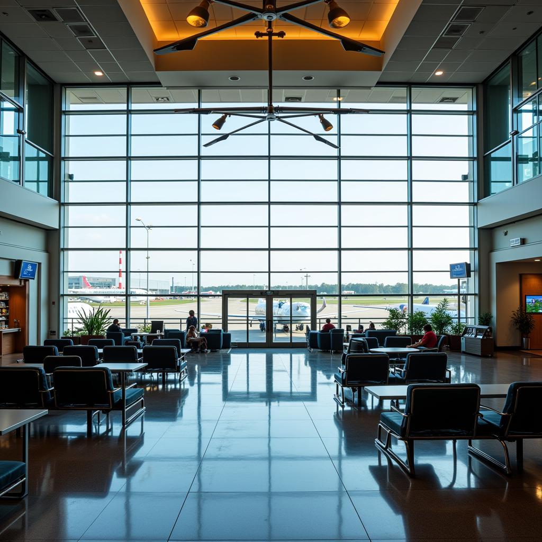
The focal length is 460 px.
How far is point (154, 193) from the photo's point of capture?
661 inches

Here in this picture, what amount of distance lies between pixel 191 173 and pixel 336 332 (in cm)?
777

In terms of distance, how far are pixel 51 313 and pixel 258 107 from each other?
12403mm

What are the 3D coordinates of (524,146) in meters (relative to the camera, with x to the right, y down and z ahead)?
(7.65, -3.74, 13.77)

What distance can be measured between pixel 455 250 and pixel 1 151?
50.0ft

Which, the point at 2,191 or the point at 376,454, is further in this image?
the point at 2,191

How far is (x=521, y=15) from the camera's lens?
39.4 ft

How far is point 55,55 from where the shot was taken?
1411 cm

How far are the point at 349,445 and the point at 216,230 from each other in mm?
12349

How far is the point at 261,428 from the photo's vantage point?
20.1 feet

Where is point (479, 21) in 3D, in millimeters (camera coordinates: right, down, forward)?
(5525, -6620, 12125)

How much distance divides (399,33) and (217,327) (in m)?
11.3

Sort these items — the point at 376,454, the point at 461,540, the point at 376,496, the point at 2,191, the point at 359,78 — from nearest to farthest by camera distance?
the point at 461,540, the point at 376,496, the point at 376,454, the point at 2,191, the point at 359,78

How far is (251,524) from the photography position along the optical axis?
3.51m

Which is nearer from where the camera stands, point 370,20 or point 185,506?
point 185,506

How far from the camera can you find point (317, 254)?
1698cm

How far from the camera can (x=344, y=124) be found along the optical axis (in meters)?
17.0

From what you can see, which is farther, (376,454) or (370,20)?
(370,20)

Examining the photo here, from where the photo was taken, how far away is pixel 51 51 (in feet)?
45.3

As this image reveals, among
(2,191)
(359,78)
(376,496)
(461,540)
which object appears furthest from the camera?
(359,78)

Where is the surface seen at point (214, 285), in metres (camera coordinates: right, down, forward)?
(-2.11, 0.54, 16.98)

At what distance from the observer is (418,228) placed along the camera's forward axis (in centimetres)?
1694

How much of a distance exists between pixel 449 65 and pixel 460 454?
45.2 ft
